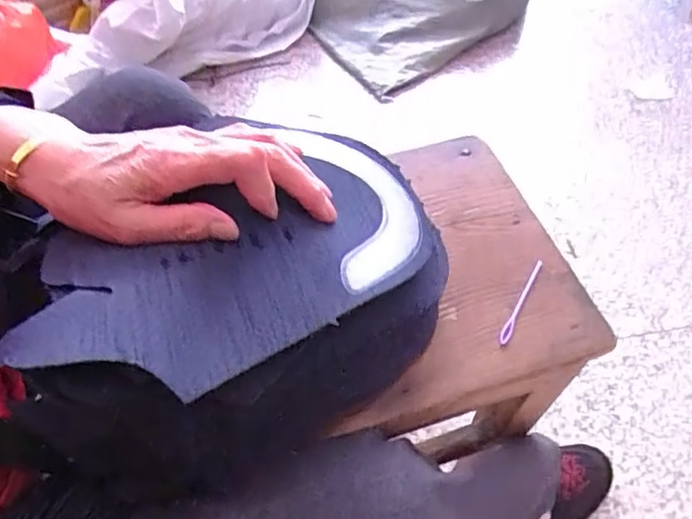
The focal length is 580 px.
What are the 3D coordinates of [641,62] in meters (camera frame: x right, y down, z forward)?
(0.661, -0.441, 1.303)

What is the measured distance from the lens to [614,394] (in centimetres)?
85.2

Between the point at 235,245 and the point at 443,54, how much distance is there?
102.5 centimetres

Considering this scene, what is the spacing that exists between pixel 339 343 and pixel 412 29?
3.382ft

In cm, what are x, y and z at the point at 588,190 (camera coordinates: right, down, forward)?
(44.9, -12.8, 108.0)

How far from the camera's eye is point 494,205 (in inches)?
19.34

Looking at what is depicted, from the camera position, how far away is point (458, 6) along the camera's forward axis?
1213 mm

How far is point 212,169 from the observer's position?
29.8 cm

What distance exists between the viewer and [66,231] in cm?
34.3

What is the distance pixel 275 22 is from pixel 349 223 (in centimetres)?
93.4

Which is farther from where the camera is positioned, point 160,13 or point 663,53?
point 663,53

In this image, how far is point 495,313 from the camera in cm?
43.3

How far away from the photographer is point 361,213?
0.371m

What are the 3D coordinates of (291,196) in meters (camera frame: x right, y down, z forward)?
(-0.032, -0.037, 0.342)

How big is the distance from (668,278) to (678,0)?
914 mm

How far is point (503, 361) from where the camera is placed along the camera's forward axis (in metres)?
0.411

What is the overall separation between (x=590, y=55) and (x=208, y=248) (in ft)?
4.119

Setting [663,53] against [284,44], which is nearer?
[284,44]

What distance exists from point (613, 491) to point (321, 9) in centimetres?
100.2

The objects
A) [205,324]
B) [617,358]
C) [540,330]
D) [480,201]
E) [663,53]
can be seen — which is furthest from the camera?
[663,53]

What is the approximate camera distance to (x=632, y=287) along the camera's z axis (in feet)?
3.163

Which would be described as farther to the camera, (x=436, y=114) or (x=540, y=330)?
(x=436, y=114)

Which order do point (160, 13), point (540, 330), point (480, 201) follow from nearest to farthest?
point (540, 330) < point (480, 201) < point (160, 13)
